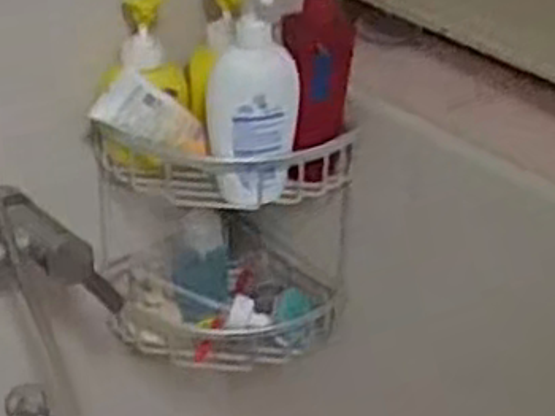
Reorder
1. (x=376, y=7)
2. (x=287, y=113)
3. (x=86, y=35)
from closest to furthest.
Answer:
(x=287, y=113)
(x=376, y=7)
(x=86, y=35)

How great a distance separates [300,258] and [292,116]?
0.303m

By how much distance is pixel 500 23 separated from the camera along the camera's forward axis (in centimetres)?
115.8

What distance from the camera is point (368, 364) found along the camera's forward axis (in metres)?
1.435

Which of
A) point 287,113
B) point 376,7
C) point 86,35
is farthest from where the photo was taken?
point 86,35

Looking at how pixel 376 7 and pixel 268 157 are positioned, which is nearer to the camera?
pixel 268 157

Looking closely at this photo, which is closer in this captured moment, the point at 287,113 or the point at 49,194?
the point at 287,113

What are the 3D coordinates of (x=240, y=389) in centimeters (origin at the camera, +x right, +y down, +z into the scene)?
(-5.6, 27.2, 162.7)

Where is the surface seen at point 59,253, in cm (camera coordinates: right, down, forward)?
(-21.8, 4.5, 108.0)

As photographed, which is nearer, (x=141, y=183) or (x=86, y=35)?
(x=141, y=183)

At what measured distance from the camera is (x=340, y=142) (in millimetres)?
1158

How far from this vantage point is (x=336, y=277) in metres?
1.380

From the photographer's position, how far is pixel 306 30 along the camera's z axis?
44.32 inches

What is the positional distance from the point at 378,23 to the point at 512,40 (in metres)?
0.178

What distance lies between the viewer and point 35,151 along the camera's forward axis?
4.958ft

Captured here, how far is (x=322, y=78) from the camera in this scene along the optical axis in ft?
3.718

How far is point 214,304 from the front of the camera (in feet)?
4.352

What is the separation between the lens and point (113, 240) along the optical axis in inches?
52.61

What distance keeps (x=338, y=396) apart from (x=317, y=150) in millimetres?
459

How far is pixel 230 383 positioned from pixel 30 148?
458 mm

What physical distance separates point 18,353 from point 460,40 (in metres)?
0.631

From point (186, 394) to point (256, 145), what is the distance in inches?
24.51

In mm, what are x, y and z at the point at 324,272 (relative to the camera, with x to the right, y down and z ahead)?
(59, 82, 1384)
